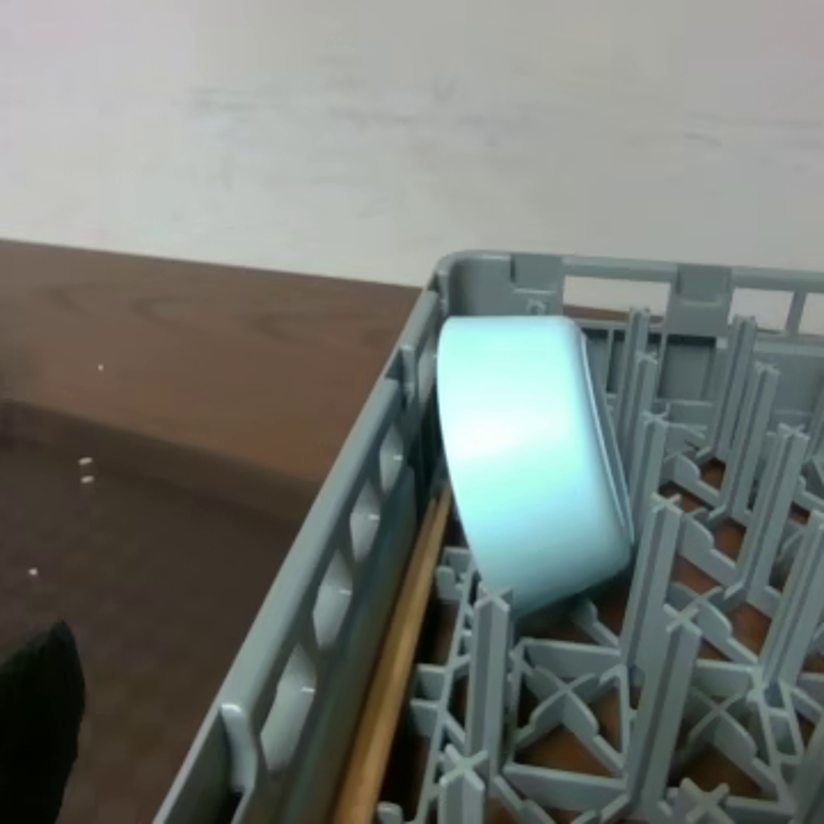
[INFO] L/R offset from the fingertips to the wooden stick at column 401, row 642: left 0.9 in
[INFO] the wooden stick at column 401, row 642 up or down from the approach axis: down
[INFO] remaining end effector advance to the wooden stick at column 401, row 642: 5.7 in
